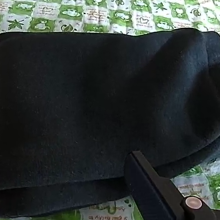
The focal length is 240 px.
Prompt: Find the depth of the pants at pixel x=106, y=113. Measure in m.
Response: 0.181 m.

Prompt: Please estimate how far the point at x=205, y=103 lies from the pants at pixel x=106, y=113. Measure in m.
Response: approx 0.091 m

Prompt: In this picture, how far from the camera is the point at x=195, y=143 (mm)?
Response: 188 mm, roughly.

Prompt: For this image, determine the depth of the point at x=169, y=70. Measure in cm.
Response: I'd say 20.2 cm.

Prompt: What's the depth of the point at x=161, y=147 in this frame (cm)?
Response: Approximately 17.6 cm.

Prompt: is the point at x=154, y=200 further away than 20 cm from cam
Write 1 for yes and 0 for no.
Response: 0

